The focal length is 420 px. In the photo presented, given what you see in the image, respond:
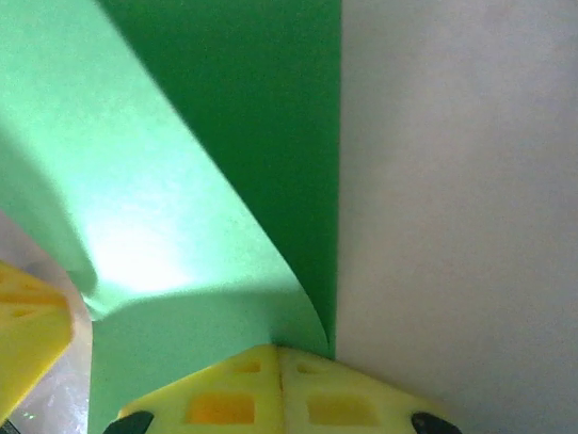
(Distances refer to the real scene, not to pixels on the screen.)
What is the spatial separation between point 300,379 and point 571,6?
0.065m

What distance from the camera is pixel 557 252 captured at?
0.051m

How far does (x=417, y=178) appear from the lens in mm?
58

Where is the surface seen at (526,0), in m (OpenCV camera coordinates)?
(0.024, -0.022, 0.043)

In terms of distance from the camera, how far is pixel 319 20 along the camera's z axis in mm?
55

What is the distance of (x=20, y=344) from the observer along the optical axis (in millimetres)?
131

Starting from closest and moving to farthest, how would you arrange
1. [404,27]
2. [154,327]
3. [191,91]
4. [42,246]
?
[404,27] → [191,91] → [154,327] → [42,246]

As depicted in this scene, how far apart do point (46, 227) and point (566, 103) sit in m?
0.143

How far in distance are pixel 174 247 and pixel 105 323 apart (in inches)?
2.54

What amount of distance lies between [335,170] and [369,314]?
2.6cm

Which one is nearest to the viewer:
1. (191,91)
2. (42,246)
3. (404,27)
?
(404,27)

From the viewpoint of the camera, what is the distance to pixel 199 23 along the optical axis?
64 mm

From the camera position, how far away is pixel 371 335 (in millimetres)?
74

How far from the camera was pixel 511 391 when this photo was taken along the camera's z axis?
62 mm

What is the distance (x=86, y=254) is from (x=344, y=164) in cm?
9.6

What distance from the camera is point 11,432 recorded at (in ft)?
1.200

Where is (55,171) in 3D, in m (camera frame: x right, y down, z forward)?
(-0.064, -0.013, 0.112)

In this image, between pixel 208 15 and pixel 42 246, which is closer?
pixel 208 15

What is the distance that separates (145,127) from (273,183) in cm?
3.1

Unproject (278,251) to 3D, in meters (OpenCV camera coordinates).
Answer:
(-0.002, 0.006, 0.076)

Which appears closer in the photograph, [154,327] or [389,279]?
[389,279]

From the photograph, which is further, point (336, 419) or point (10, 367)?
point (10, 367)

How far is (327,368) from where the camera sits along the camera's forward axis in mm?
79
